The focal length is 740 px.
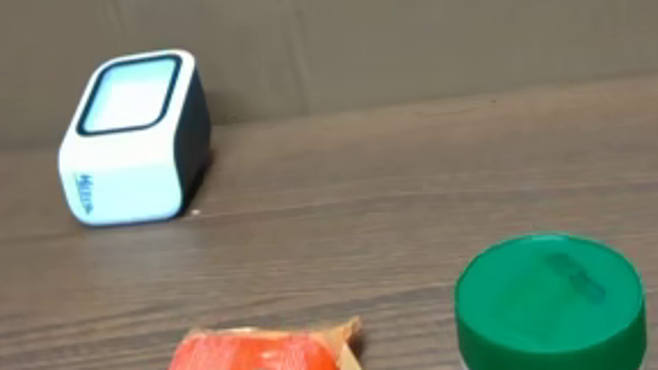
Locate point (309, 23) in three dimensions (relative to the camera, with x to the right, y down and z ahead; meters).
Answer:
(-0.016, -0.136, 0.617)

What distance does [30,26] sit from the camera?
669 millimetres

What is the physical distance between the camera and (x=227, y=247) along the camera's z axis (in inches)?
19.40

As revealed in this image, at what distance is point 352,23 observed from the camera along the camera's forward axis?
610mm

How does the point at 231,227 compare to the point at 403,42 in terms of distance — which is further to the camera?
the point at 403,42

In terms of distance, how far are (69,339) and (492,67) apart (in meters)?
0.379

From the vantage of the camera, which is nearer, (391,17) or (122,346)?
(122,346)

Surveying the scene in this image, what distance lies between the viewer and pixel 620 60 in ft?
1.912

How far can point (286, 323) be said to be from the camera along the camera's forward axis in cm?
41.1

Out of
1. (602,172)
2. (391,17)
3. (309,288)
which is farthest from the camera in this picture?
(391,17)

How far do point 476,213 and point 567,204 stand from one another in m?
0.056

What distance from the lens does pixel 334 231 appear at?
0.483 metres

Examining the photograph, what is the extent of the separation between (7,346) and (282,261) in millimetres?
168

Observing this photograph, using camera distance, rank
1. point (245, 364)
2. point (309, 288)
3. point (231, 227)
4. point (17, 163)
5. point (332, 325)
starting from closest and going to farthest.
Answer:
point (245, 364) < point (332, 325) < point (309, 288) < point (231, 227) < point (17, 163)

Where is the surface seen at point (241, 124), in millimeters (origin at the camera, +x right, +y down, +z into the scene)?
(-79, -56, 670)

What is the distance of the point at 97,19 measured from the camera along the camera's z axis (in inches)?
25.66

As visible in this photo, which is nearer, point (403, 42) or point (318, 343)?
point (318, 343)

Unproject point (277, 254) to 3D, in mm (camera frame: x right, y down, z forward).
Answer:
(-32, 43, 472)

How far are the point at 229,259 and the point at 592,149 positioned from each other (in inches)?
10.11

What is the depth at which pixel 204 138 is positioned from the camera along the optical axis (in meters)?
0.592

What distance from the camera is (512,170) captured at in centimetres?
50.4

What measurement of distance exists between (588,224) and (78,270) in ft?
1.079

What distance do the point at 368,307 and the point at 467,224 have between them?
0.090 meters
